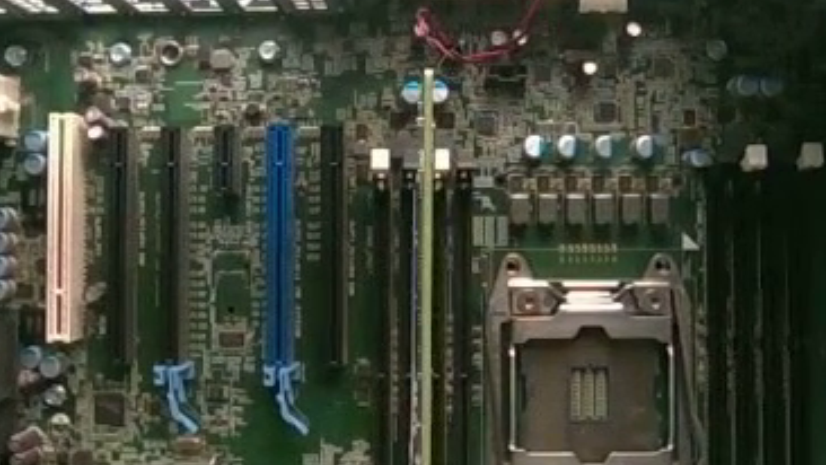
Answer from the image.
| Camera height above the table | 34.0 centimeters. |
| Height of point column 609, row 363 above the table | 0.0 centimeters. |
